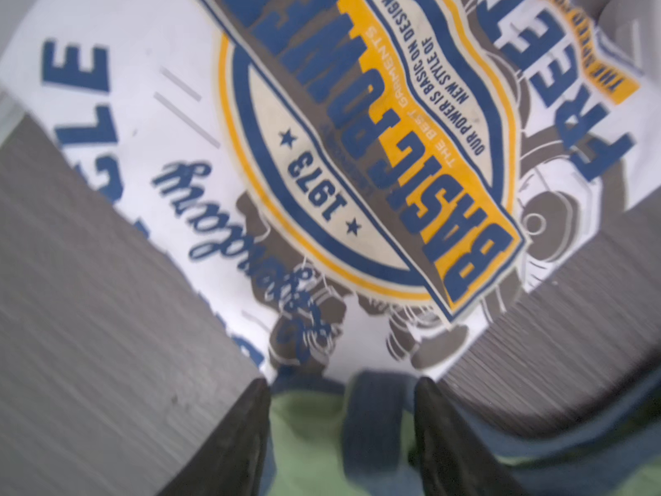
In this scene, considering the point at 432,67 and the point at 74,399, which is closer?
the point at 432,67

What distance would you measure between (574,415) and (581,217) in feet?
0.380

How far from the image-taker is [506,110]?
13.0 cm

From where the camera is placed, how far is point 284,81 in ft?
0.382

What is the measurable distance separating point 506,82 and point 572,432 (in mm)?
191

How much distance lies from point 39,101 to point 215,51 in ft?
0.233

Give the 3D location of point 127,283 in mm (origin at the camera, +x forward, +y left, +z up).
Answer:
(152, 110, -18)

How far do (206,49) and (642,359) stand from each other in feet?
0.937

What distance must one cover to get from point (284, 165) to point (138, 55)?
0.225ft

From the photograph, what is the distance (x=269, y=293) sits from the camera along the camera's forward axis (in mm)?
128

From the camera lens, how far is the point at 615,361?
0.170 meters

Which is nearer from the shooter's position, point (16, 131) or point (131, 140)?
point (131, 140)

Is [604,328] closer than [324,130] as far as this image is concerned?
No

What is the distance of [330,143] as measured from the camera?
12.5 cm

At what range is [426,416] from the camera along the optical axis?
8.2 centimetres

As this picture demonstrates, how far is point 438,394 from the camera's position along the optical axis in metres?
0.084

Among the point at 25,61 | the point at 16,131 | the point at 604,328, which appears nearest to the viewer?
the point at 25,61

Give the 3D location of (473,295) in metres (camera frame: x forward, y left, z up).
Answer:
(0.132, -0.068, -0.021)

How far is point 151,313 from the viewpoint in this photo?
154 millimetres

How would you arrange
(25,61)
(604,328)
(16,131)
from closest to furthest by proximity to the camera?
(25,61) < (16,131) < (604,328)

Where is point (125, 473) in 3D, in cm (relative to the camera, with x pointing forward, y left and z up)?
(15.7, 11.2, -11.5)

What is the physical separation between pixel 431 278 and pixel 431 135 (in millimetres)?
63

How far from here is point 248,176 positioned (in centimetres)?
12.0
